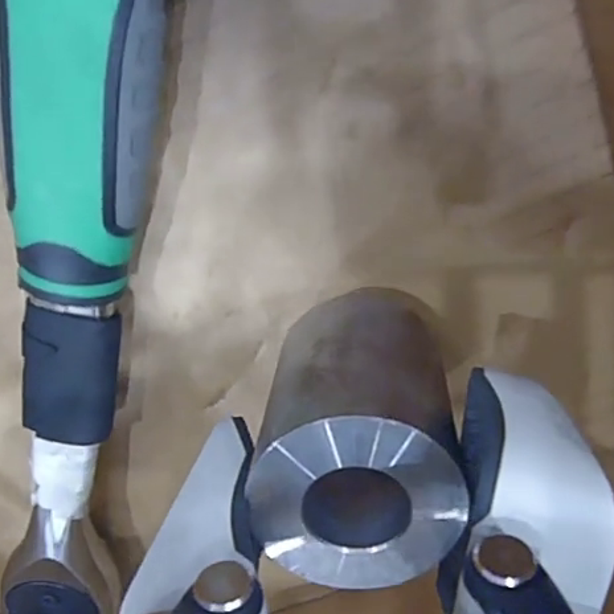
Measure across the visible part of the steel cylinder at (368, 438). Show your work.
True size: about 3.5 cm
Opposite edges: (251, 461), (453, 423)
Apparent size = sqrt((453 - 251)^2 + (461 - 423)^2) = 206 px
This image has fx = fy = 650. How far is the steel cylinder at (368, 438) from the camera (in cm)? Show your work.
Distance = focal length * true size / apparent size = 650 * 3.5 / 206 = 11.0 cm
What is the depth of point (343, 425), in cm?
10.3
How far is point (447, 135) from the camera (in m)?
0.138
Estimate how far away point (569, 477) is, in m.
0.099
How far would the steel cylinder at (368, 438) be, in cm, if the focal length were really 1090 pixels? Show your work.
Distance = focal length * true size / apparent size = 1090 * 3.5 / 206 = 18.5 cm
